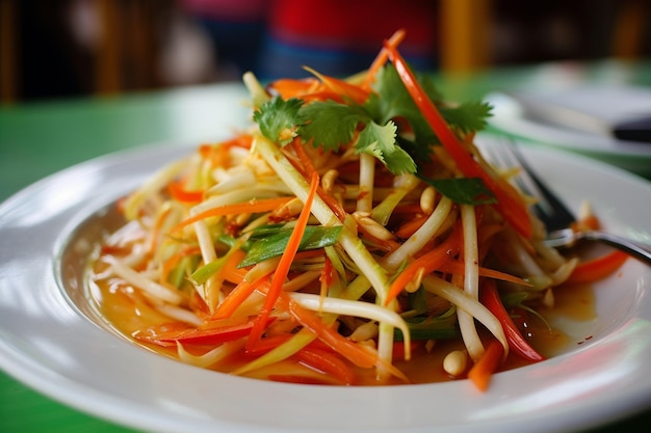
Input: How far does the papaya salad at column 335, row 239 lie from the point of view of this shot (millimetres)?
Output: It's about 341mm away.
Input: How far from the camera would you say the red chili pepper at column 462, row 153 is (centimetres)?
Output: 37.5cm, roughly.
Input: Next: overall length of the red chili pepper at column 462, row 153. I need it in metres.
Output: Around 0.083m long.
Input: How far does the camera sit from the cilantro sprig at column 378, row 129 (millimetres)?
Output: Roughly 364mm from the viewpoint.
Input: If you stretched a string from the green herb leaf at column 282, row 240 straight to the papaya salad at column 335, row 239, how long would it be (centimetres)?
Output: Roughly 1.8cm.
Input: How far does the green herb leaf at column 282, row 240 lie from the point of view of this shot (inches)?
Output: Close to 13.7in.
